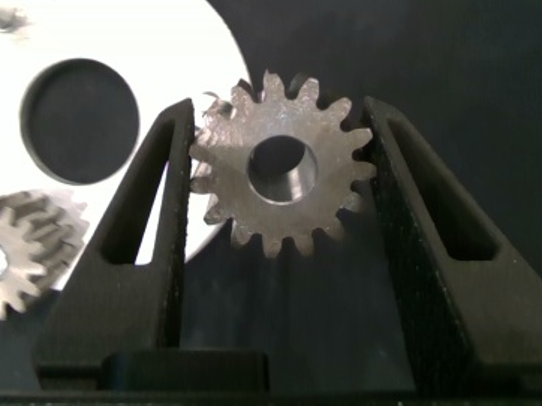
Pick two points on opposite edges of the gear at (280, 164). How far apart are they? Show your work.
Real size ~ 4.0 cm
Edges: (246, 244), (317, 81)
Size in the image = sqrt((317 - 246)**2 + (244 - 81)**2) = 178 px
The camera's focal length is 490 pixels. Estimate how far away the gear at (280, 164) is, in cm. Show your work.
Depth = focal length * real size / size in the image = 490 * 4.0 / 178 = 11.0 cm
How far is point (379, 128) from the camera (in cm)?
10.5
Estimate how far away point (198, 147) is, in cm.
10.8
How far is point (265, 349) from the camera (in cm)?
20.1
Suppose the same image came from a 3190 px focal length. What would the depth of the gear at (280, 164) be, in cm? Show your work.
Depth = focal length * real size / size in the image = 3190 * 4.0 / 178 = 71.7 cm
